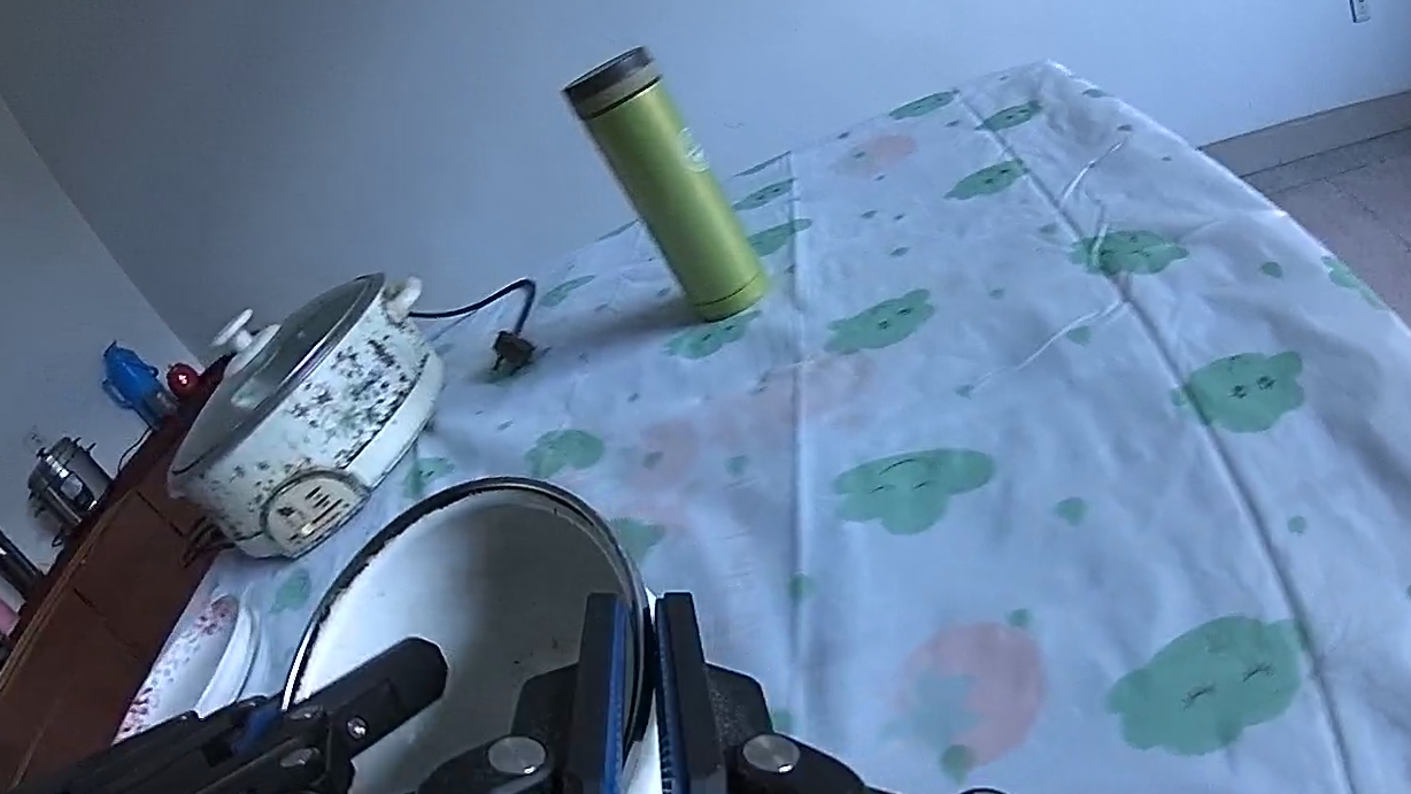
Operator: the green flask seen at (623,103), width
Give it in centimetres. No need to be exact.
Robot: 5 cm wide.
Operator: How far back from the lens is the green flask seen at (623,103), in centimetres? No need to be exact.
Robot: Approximately 40 cm.
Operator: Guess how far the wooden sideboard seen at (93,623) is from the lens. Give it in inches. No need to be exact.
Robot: Looks like 62 in.
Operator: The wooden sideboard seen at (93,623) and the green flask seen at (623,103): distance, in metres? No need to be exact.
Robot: That's roughly 2.10 m.
